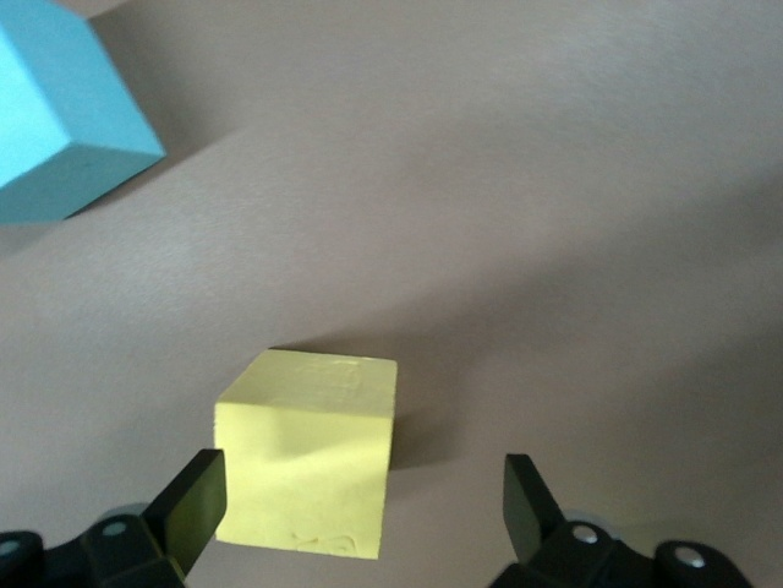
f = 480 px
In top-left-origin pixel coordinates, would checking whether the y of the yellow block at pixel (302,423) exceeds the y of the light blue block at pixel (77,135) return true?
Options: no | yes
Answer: yes
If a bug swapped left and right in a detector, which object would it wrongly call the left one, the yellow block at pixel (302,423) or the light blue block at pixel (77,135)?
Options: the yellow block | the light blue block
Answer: the yellow block
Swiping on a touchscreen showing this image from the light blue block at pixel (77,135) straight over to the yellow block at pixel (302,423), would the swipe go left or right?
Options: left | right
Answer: right
